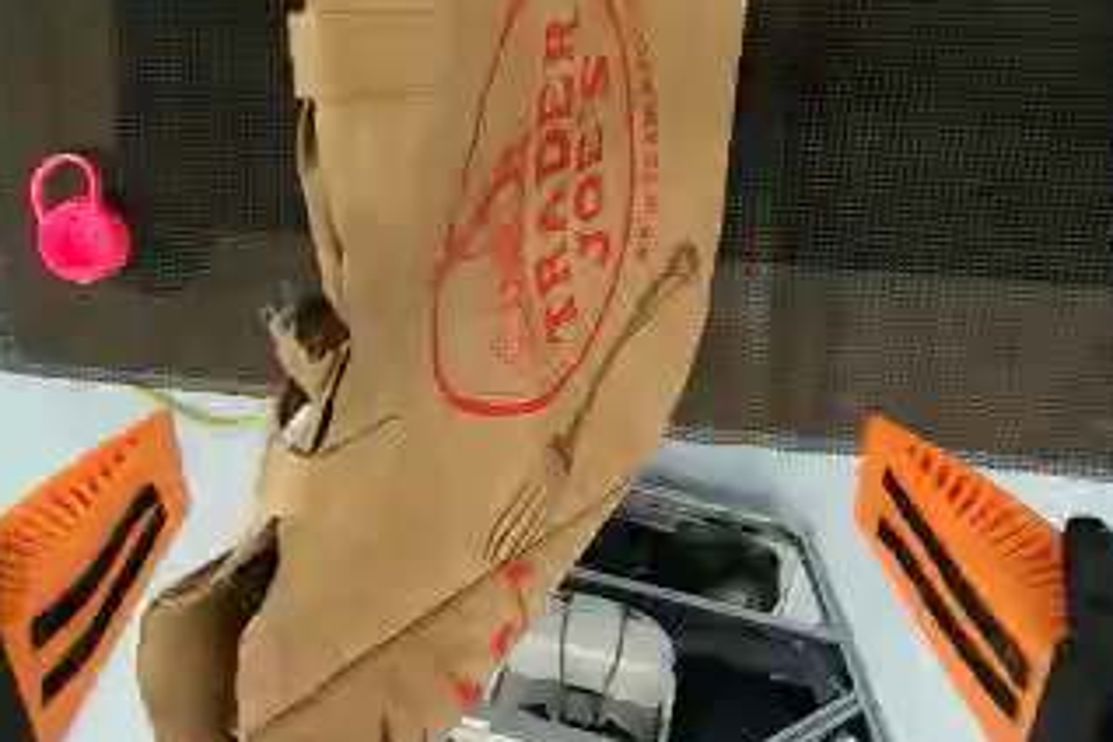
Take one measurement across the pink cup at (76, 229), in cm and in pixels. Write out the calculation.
Actual size ~ 8.5 cm
Edges: (43, 161), (100, 277)
Apparent size = sqrt((100 - 43)**2 + (277 - 161)**2) = 129 px
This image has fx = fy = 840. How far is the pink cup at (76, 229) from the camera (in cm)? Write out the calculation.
Depth = focal length * actual size / apparent size = 840 * 8.5 / 129 = 55.3 cm
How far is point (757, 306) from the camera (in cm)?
51.3
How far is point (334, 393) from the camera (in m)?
0.22
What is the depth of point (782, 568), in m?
1.15
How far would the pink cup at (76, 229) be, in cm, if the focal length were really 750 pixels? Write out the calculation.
Depth = focal length * actual size / apparent size = 750 * 8.5 / 129 = 49.4 cm
